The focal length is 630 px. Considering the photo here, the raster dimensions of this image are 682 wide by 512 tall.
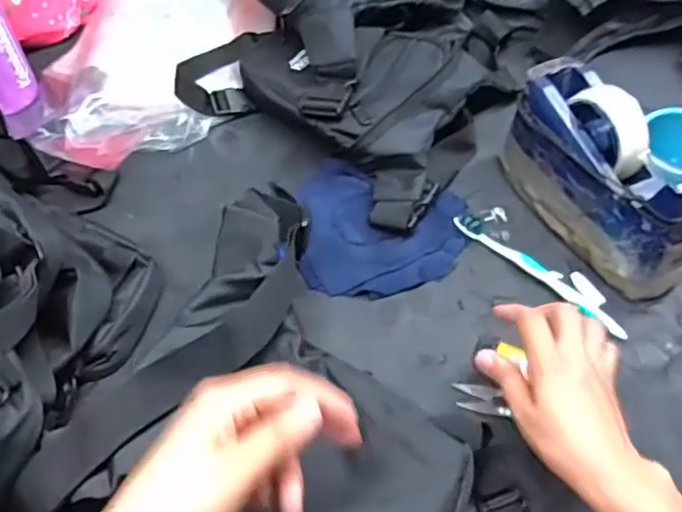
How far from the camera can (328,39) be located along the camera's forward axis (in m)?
0.657

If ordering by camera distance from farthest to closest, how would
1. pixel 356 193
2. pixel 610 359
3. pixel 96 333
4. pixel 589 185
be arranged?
pixel 356 193, pixel 589 185, pixel 96 333, pixel 610 359

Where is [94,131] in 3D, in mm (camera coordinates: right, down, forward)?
(-280, -142, 695)

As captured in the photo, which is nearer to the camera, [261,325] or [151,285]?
[261,325]

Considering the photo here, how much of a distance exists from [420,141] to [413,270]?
13.5cm

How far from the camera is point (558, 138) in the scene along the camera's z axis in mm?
575

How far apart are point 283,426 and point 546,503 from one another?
25.5cm

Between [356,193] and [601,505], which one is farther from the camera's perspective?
[356,193]

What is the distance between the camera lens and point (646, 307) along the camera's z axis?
1.868 ft

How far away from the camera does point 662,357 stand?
1.767 feet

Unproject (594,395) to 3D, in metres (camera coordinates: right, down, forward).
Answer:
(0.165, 0.091, 0.422)

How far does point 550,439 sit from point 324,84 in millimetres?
415

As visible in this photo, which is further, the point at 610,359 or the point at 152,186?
the point at 152,186

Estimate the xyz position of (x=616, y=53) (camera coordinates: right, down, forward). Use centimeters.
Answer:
(34.0, -25.1, 80.3)

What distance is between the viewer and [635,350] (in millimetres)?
547

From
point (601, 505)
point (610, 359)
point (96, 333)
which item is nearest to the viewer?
point (601, 505)

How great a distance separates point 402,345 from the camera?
1.806 ft

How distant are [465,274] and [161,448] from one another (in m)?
0.361

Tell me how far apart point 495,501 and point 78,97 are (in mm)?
616

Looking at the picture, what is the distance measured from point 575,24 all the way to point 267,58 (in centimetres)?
38.2

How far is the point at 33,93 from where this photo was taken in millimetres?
729

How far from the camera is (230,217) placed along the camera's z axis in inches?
19.09

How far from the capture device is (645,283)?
21.98 inches
